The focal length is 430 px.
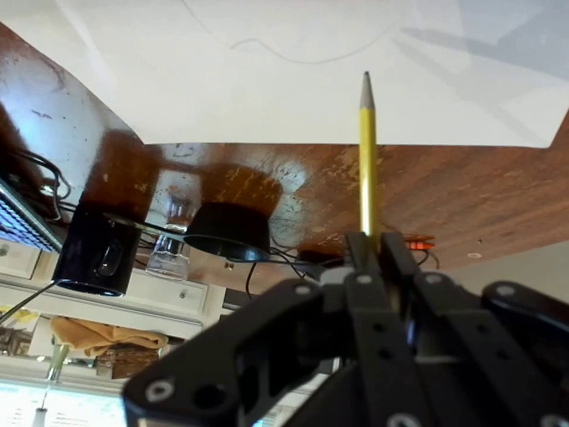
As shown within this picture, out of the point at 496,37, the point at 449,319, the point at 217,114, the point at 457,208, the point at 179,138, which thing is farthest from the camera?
the point at 457,208

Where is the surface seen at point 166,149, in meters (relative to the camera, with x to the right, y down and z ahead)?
(-0.090, -0.049, 0.337)

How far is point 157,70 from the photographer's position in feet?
0.805

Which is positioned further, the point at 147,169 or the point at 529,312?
the point at 147,169

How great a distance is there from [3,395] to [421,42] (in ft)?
7.668

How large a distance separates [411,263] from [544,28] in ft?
0.383

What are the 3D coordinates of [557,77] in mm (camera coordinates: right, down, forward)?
(125, -62, 197)

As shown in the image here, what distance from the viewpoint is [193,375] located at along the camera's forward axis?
0.089 meters

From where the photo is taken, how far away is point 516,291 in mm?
118

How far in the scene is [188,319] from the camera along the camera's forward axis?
1.886 meters

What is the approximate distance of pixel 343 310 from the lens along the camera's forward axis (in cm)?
12.1

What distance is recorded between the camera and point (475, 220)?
14.35 inches

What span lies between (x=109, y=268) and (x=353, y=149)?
0.323 meters

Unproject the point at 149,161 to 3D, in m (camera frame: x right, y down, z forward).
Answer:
(-0.112, -0.043, 0.363)

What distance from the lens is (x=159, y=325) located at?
1844 mm

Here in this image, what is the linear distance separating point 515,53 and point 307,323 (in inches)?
6.13

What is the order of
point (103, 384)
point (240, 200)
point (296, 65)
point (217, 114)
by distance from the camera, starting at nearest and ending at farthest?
point (296, 65), point (217, 114), point (240, 200), point (103, 384)

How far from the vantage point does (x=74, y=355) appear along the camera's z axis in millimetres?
1990

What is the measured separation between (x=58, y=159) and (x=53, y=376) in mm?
1957

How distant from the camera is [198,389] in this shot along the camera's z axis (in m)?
0.085

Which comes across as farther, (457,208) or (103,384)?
(103,384)

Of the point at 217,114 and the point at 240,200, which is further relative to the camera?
the point at 240,200

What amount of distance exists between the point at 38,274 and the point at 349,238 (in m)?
1.794
